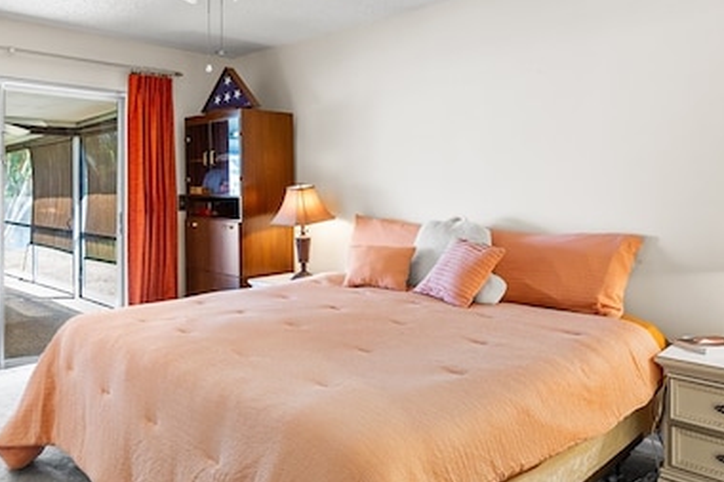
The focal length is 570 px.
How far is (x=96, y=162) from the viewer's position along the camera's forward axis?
16.2ft

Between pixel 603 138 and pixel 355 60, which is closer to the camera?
pixel 603 138

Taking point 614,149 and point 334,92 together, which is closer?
point 614,149

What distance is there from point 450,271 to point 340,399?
5.34 ft

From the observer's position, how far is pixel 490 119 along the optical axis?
362 centimetres

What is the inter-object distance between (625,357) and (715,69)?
147 cm

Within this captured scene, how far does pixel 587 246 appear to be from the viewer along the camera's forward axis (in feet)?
10.0

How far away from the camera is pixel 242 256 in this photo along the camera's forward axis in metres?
4.48

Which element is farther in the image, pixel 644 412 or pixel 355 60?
pixel 355 60

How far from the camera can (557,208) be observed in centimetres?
340

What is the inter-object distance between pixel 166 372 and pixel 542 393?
126 centimetres

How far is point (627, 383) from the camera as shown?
246 centimetres

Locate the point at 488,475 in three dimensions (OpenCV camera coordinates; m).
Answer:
(0.34, 0.65, 1.70)

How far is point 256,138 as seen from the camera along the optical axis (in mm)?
4521

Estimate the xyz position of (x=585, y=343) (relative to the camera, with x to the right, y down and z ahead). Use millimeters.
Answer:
(878, 398, 2410)

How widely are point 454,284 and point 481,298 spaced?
0.16m

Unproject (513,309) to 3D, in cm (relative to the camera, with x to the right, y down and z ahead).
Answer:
(75, 33, 300)

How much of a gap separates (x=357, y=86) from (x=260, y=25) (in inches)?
34.5

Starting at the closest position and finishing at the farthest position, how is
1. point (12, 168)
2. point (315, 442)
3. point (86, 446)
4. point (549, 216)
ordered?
1. point (315, 442)
2. point (86, 446)
3. point (549, 216)
4. point (12, 168)

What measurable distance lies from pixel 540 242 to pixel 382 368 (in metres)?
1.61

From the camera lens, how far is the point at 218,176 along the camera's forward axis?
4707 millimetres

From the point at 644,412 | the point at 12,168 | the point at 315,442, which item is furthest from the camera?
the point at 12,168

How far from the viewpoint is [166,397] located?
191 centimetres
